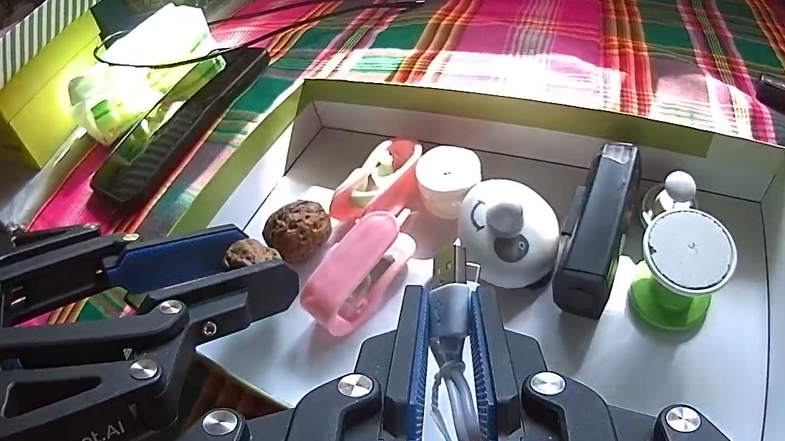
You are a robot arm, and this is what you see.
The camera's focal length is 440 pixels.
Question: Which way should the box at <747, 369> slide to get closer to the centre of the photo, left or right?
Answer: Left

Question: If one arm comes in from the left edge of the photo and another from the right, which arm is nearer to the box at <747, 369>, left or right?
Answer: Right

